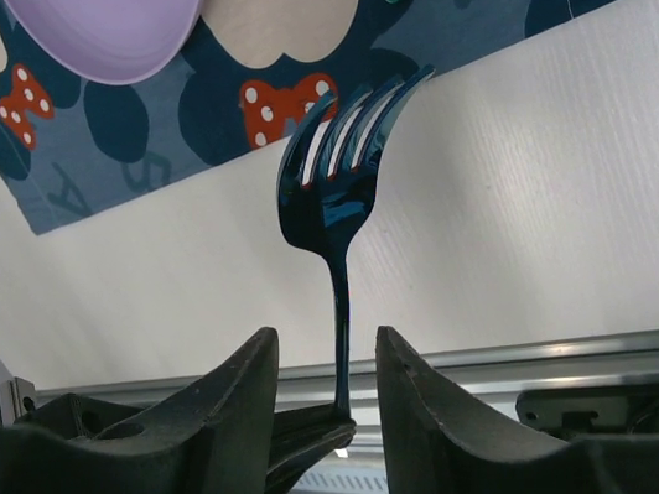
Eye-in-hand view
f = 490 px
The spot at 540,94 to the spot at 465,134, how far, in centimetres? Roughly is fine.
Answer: 5 cm
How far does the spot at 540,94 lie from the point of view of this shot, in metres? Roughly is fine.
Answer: 0.26 m
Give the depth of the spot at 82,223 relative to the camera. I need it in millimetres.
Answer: 485 mm
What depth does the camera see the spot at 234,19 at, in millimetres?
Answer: 315 mm
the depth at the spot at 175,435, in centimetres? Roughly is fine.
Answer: 7 cm
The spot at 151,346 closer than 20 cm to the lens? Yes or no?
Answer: no
